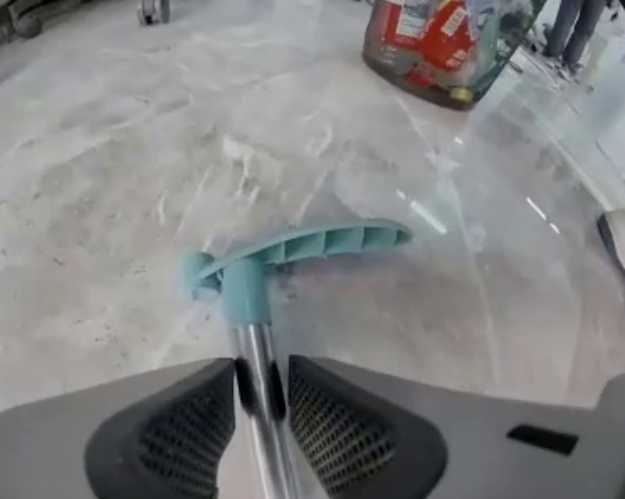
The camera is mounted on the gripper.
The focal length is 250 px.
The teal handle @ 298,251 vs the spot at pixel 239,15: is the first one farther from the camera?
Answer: no
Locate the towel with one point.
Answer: towel not found
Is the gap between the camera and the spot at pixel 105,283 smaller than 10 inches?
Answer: yes
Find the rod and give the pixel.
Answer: 261,402
